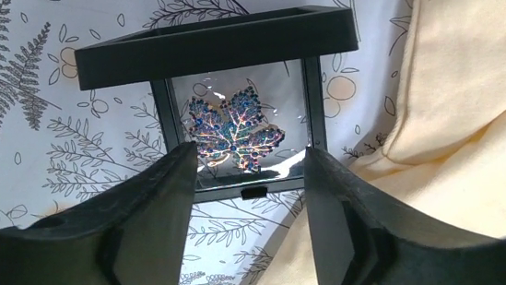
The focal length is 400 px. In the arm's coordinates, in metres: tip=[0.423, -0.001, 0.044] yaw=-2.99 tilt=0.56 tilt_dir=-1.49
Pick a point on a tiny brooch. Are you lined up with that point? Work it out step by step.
Tiny brooch: at (228, 131)
Where the gripper would land: (245, 131)
Gap right in the image ≈ -0.008 m
Gap up in the image ≈ 0.000 m
Image right, in the arm's axes = (cos(yaw), sin(yaw)) = (cos(-2.99), sin(-2.99)) = (-0.989, -0.151)
Image up, in the arm's axes = (-sin(yaw), cos(yaw)) = (0.151, -0.989)
Move = gap right × image right + gap up × image up = -0.008 × (-0.989, -0.151) + 0.000 × (0.151, -0.989) = (0.008, 0.001) m
Target = tip + move = (0.423, -0.001) + (0.008, 0.001) = (0.431, 0.000) m
Length of the move = √(0.008² + 0.001²) = 0.008 m
Lined up (within 0.02 m)? 0.008 < 0.02, so yes
